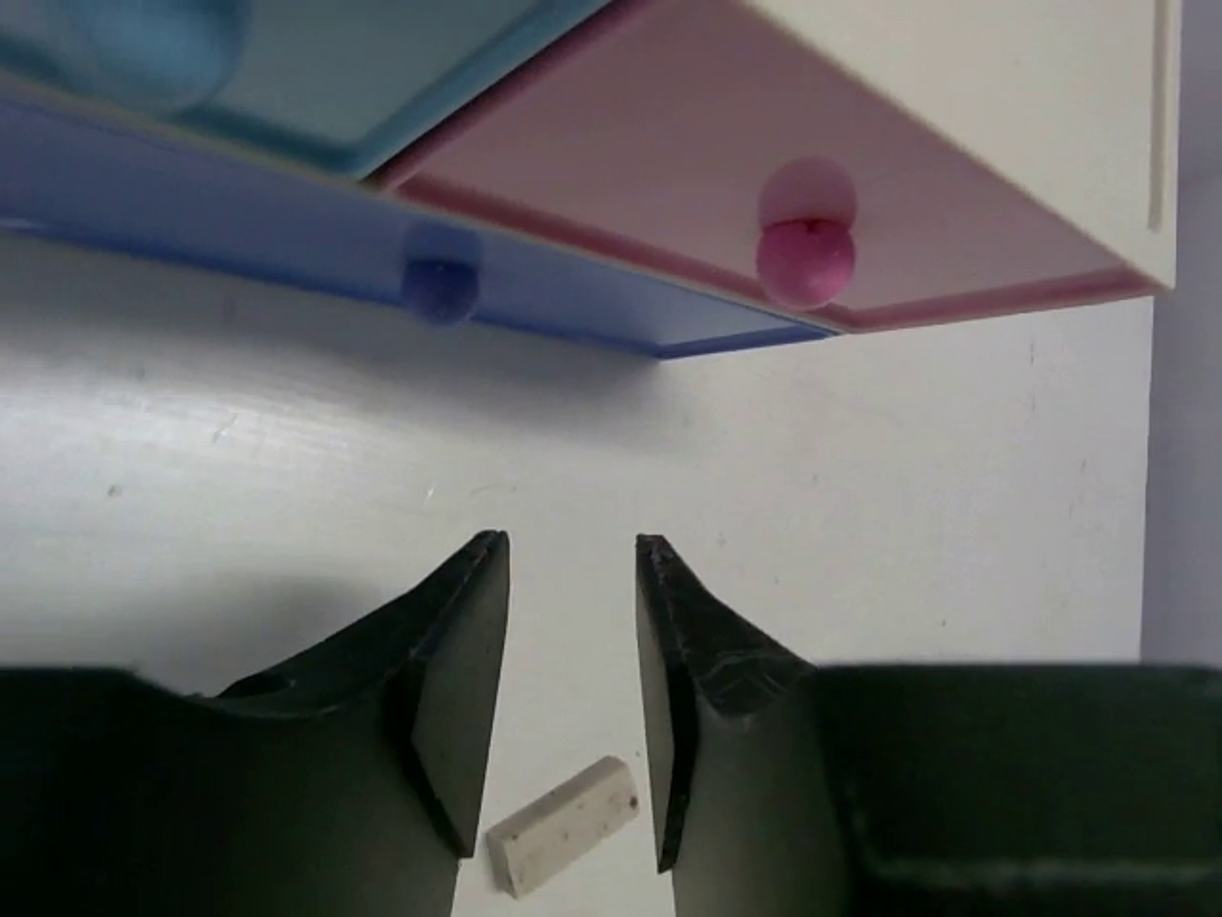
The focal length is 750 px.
Question: What gripper opening do I need for the grey-white eraser at (564, 828)? Use centimetres.
Answer: ~2.5 centimeters

Question: How far do you reckon the tabletop at (917, 497) is from the pink knob at (806, 258)? Use centimetres.
Answer: ~31.0 centimeters

